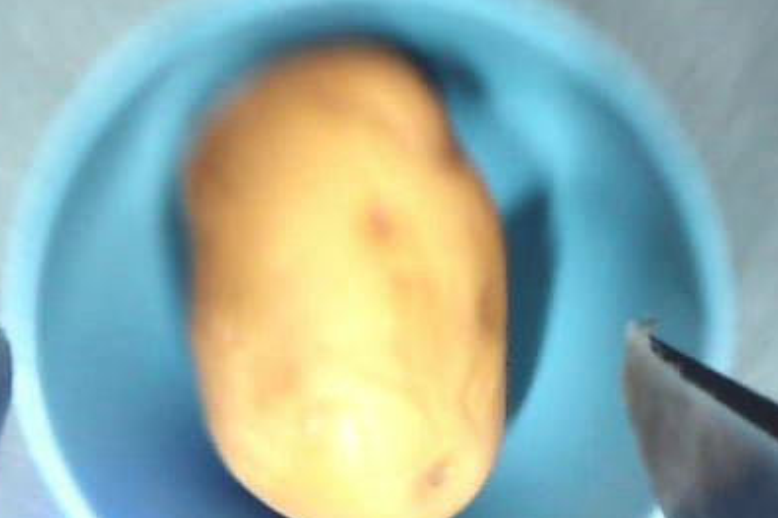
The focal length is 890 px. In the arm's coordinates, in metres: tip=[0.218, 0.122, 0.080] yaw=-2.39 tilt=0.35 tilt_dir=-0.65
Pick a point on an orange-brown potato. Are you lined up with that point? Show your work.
Orange-brown potato: at (349, 284)
Where the gripper would land: (335, 337)
Gap right in the image ≈ 0.003 m
Gap up in the image ≈ 0.009 m
Image right, in the arm's axes = (cos(yaw), sin(yaw)) = (cos(-2.39), sin(-2.39)) = (-0.731, -0.683)
Image up, in the arm's axes = (-sin(yaw), cos(yaw)) = (0.683, -0.731)
Move = gap right · image right + gap up · image up = 0.003 · (-0.731, -0.683) + 0.009 · (0.683, -0.731) = (0.004, -0.009) m
Target = tip + move = (0.218, 0.122) + (0.004, -0.009) = (0.222, 0.113) m
Length of the move = √(0.004² + (-0.009)²) = 0.010 m
Lined up (within 0.02 m)? 0.010 < 0.02, so yes
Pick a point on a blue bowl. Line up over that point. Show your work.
Blue bowl: at (91, 223)
Where the gripper would land: (335, 337)
Gap right in the image ≈ -0.048 m
Gap up in the image ≈ 0.016 m
Image right, in the arm's axes = (cos(yaw), sin(yaw)) = (cos(-2.39), sin(-2.39)) = (-0.731, -0.683)
Image up, in the arm's axes = (-sin(yaw), cos(yaw)) = (0.683, -0.731)
Move = gap right · image right + gap up · image up = -0.048 · (-0.731, -0.683) + 0.016 · (0.683, -0.731) = (0.046, 0.021) m
Target = tip + move = (0.218, 0.122) + (0.046, 0.021) = (0.264, 0.143) m
Length of the move = √(0.046² + 0.021²) = 0.051 m
Lined up to begin with (within 0.02 m)? 0.051 ≥ 0.02, so no
